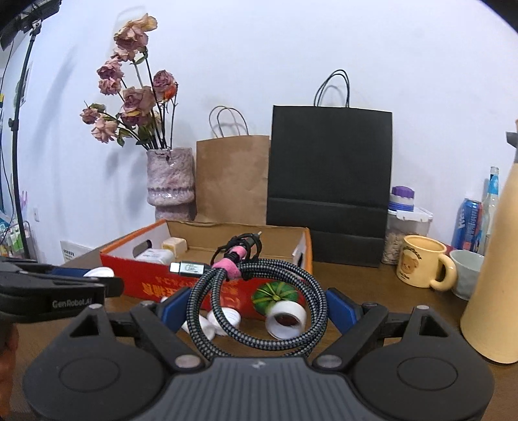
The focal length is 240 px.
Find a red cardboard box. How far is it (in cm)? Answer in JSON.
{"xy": [146, 281], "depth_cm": 32.3}
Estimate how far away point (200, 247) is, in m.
0.545
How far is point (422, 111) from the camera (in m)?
0.444
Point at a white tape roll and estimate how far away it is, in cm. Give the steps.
Position in the image: (283, 320)
Edge pixels: (266, 317), (305, 322)
Apparent size = √((305 − 266)² + (322 − 317)²) = 39 px
Physical size ≈ 4.5 cm
Depth = focal length × physical size ÷ apparent size = 240 × 4.5 ÷ 39 = 27.7 cm
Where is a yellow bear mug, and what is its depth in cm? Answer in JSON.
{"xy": [423, 257], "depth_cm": 36.3}
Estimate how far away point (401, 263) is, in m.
0.411
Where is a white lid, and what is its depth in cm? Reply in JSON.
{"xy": [420, 215], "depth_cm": 42.0}
